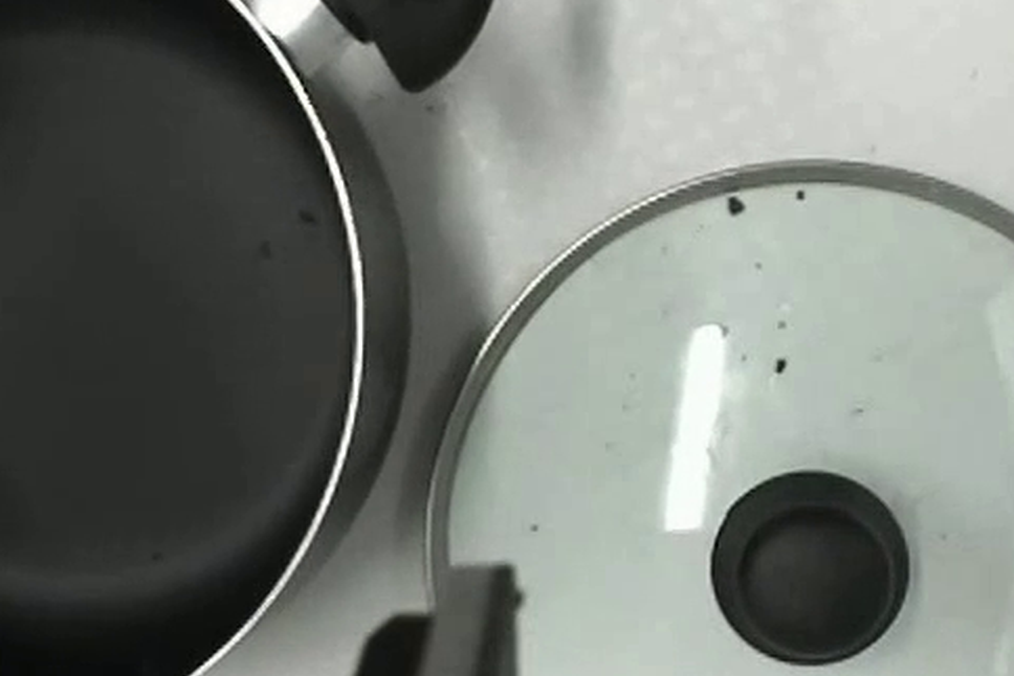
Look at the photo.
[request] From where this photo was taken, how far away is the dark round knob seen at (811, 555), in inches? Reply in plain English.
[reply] The dark round knob seen at (811, 555) appears at a camera distance of 17.4 inches.
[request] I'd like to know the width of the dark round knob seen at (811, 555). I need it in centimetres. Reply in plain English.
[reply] The dark round knob seen at (811, 555) measures 5.7 centimetres across.
